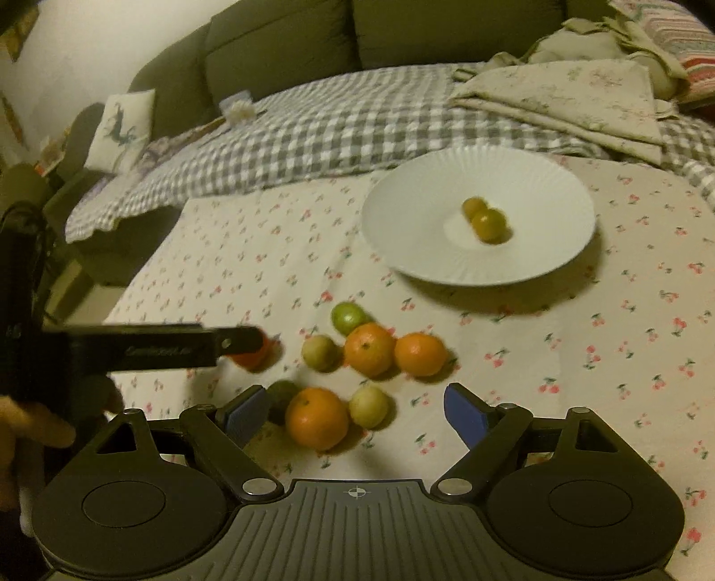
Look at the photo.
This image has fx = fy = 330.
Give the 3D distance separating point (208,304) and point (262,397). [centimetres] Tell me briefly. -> The distance of point (208,304) from point (262,397) is about 28.1 cm.
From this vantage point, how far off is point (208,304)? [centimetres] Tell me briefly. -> The estimated depth of point (208,304) from the camera is 35.8 cm.
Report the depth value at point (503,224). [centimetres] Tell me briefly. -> Seen from the camera, point (503,224) lies at a depth of 26.6 cm.
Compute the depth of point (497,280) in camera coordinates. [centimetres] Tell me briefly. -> Measured from the camera, point (497,280) is 21.0 cm away.
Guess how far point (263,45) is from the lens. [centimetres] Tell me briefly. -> Measured from the camera, point (263,45) is 77.7 cm away.
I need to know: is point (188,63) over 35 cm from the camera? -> Yes.
